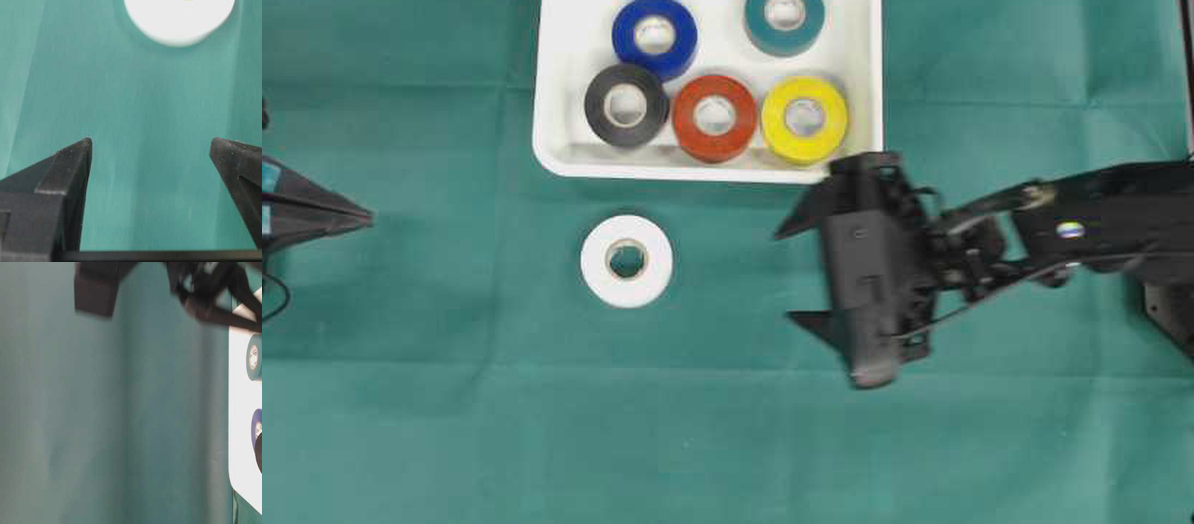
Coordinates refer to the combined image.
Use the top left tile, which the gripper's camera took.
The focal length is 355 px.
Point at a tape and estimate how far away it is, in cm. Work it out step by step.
Position in the image: (179, 18)
Opposite edges: (133, 23), (223, 23)
Span in the image = 223 - 133 = 90 px
True span ~ 5.9 cm
Distance = focal length * true span / span in the image = 355 * 5.9 / 90 = 23.3 cm
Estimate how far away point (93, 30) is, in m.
0.25
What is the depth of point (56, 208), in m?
0.08
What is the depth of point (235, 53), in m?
0.26
